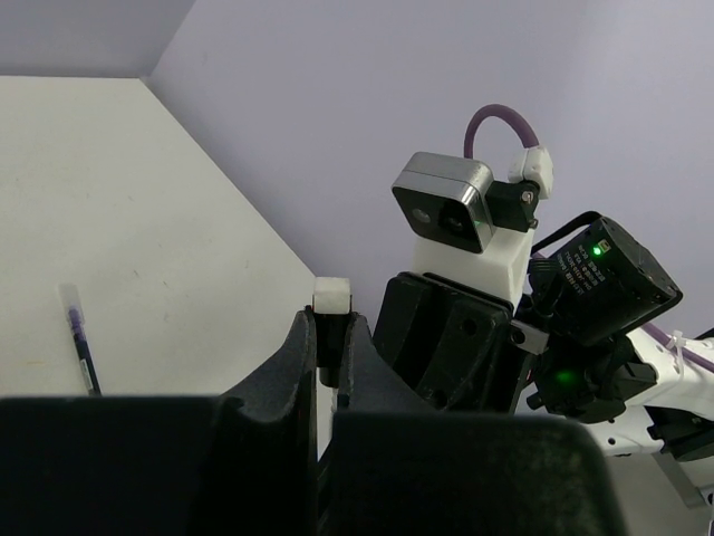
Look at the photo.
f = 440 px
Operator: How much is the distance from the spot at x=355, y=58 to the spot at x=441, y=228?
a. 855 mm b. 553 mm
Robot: b.
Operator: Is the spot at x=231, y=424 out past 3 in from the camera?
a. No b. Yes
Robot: a.
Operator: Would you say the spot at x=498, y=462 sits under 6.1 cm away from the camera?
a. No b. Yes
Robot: b.
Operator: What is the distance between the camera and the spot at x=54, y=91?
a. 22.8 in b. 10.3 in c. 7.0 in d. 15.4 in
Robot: a.
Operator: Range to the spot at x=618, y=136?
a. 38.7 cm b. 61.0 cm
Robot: b.
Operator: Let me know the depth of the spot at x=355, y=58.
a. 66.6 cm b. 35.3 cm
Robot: a.
